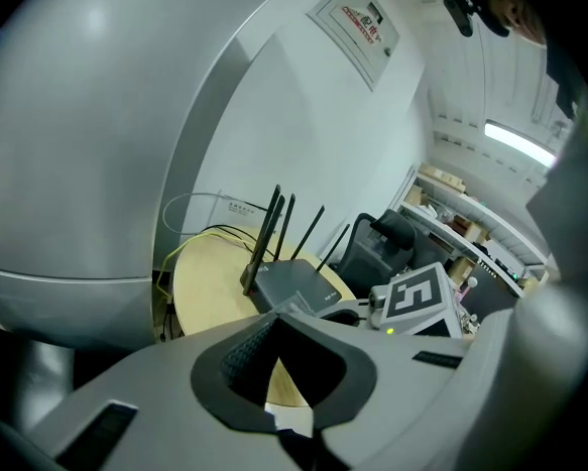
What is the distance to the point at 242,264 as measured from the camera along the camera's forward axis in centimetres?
38.4

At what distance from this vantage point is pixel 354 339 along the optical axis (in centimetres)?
6.6

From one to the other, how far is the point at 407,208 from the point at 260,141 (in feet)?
6.652

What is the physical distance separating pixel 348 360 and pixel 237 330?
6.0 cm

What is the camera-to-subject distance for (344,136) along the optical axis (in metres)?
0.660

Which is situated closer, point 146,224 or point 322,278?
point 146,224

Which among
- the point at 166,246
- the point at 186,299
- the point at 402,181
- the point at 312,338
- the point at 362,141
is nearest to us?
the point at 312,338

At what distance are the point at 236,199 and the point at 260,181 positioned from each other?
0.121 m

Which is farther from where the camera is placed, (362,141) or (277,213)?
(362,141)

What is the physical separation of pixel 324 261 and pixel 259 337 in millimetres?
432

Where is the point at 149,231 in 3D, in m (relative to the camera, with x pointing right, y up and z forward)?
(-0.234, 0.006, 0.186)

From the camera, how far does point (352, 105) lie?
57.7 cm

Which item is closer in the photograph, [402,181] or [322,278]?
[322,278]

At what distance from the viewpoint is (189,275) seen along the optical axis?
258mm

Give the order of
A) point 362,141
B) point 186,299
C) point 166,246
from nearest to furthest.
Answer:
point 186,299
point 166,246
point 362,141

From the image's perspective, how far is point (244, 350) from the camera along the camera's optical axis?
6.4cm

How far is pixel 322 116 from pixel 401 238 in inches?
35.77

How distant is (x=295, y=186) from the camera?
678 mm

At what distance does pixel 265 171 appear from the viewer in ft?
1.860

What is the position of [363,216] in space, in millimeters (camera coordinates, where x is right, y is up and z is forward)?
(482, 131, 1007)

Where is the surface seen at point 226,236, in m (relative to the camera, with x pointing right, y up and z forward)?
(-0.199, -0.003, 0.421)

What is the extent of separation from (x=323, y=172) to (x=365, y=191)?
1.503 ft

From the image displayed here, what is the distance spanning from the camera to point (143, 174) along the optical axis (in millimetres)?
140
